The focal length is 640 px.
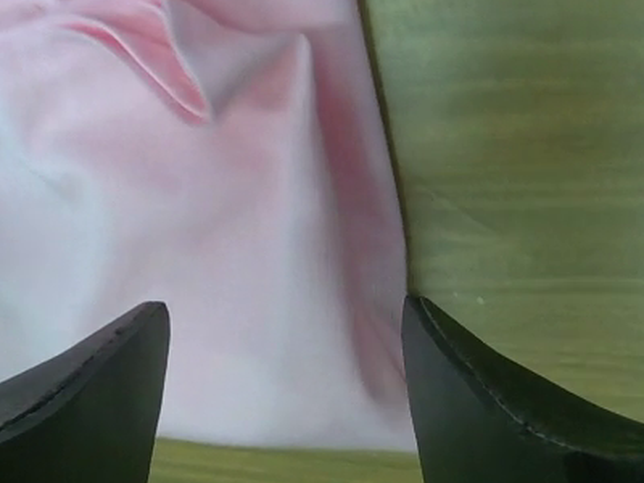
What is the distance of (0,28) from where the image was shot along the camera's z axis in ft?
0.742

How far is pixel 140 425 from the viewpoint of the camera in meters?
0.123

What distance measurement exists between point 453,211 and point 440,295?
0.098 feet

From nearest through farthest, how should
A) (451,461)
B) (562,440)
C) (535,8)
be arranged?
(562,440) → (451,461) → (535,8)

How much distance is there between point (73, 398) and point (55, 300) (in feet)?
0.618

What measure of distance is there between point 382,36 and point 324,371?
0.109 metres

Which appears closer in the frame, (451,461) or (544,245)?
(451,461)

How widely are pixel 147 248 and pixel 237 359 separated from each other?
5.1 cm

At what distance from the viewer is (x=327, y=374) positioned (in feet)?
0.706

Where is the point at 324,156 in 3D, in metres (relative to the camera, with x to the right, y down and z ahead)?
(0.001, -0.026, 0.198)

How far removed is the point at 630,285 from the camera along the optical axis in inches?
7.52

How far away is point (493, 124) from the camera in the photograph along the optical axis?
18.9 centimetres

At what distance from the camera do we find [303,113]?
7.51 inches

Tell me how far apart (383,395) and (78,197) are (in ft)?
0.426

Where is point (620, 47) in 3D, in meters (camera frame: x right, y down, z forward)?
(0.080, -0.052, 0.170)

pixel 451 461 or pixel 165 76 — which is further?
pixel 165 76

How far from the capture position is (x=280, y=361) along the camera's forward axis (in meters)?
0.219

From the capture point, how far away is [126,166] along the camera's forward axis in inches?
8.61

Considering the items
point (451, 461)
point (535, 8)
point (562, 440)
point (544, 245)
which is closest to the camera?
point (562, 440)

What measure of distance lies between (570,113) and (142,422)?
0.457 feet

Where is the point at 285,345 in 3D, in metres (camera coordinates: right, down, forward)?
(-0.012, 0.035, 0.216)

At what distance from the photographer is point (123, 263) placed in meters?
0.233

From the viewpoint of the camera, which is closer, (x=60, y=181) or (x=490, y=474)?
(x=490, y=474)
